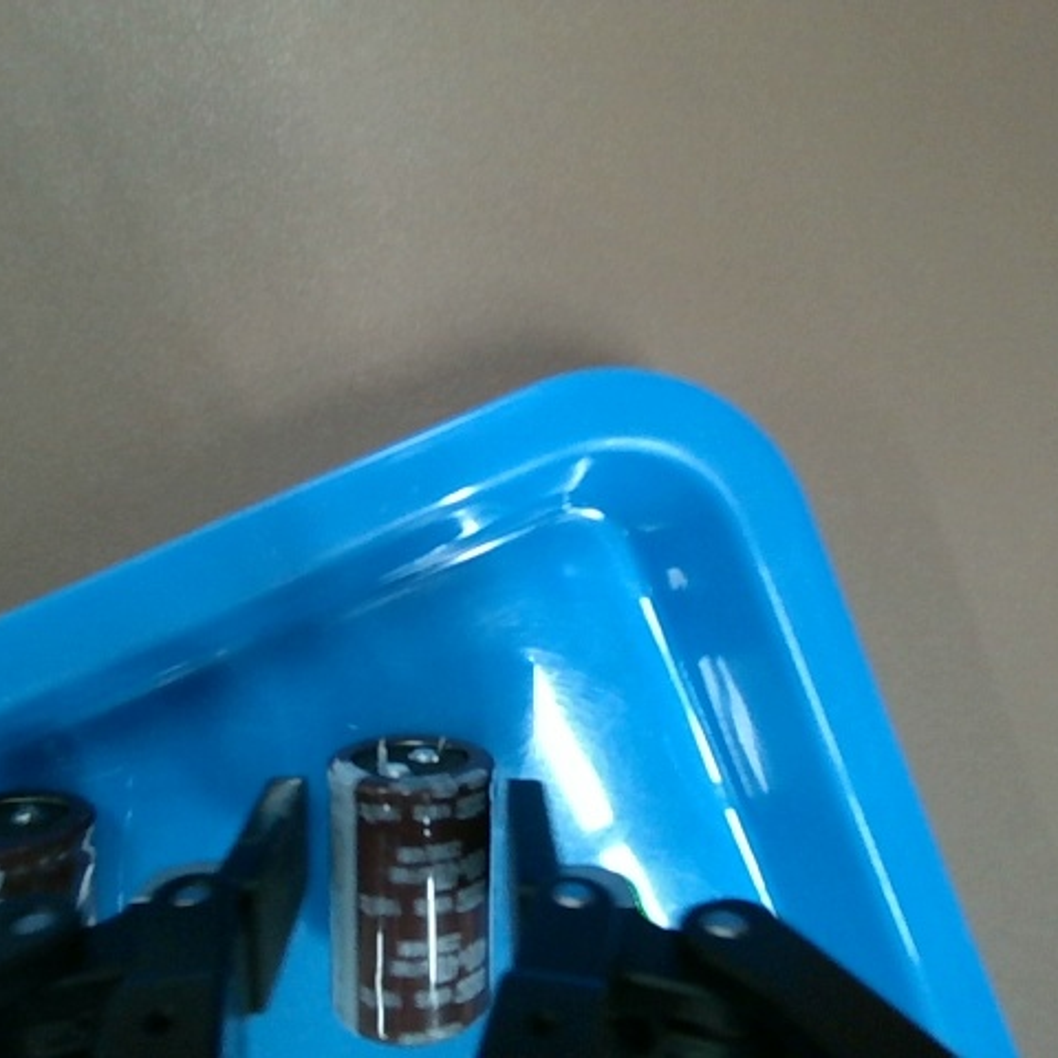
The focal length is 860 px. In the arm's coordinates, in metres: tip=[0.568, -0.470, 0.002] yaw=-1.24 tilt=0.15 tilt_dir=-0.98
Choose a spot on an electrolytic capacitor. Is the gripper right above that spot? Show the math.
Electrolytic capacitor: pixel (411, 918)
Going straight down, the gripper lands at: (403, 861)
Error right in the image ≈ 0.000 m
Error up in the image ≈ 0.003 m
Image right, in the arm's axes = (cos(yaw), sin(yaw)) = (cos(-1.24), sin(-1.24)) = (0.325, -0.946)
Image up, in the arm's axes = (-sin(yaw), cos(yaw)) = (0.946, 0.325)
Move = error right · image right + error up · image up = 0.000 · (0.325, -0.946) + 0.003 · (0.946, 0.325) = (0.003, 0.001) m
New position = tip + move = (0.568, -0.470) + (0.003, 0.001) = (0.571, -0.469) m
Length of the move = √(0.003² + 0.001²) = 0.003 m
Lined up (within 0.02 m)? 0.003 < 0.02, so yes
